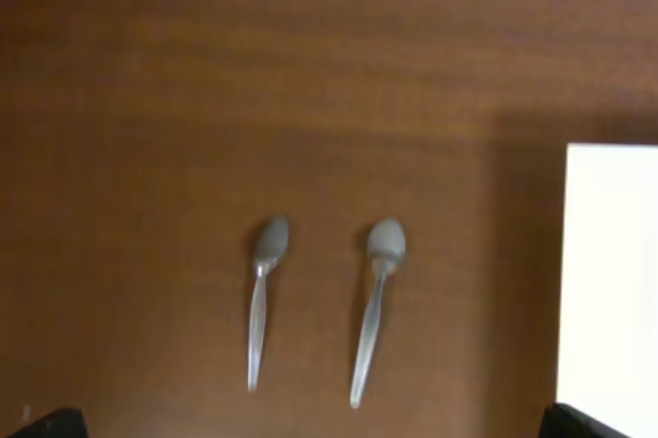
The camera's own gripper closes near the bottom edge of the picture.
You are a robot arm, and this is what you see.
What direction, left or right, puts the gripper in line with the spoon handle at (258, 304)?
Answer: left
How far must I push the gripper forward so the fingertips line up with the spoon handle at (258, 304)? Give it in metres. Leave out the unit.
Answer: 0.239
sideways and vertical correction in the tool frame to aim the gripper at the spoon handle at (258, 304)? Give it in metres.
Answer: 0.043 to the left, 0.114 down
